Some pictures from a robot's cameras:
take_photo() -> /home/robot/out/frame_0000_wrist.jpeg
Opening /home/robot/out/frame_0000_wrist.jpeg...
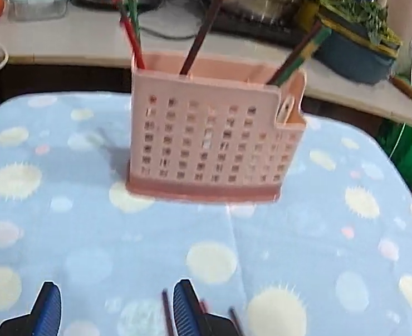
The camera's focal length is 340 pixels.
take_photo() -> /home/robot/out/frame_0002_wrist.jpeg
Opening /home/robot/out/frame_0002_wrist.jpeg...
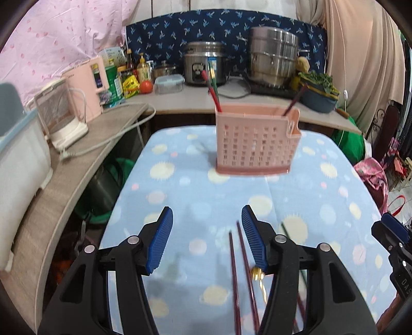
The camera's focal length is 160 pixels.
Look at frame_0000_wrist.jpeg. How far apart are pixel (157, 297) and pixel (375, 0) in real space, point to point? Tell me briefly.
It's about 118.6 centimeters.

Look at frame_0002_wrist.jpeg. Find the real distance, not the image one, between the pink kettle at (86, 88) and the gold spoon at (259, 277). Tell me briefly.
approx 75.0 centimeters

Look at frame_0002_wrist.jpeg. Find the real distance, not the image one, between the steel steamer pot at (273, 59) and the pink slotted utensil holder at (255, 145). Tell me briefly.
It comes to 56.4 centimeters.

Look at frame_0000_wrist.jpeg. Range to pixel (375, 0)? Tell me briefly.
That's 98.8 centimeters.

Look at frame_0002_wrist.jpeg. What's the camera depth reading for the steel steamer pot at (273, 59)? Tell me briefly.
56.1 centimeters from the camera.

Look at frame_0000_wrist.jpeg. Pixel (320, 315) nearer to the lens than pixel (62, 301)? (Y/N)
N.

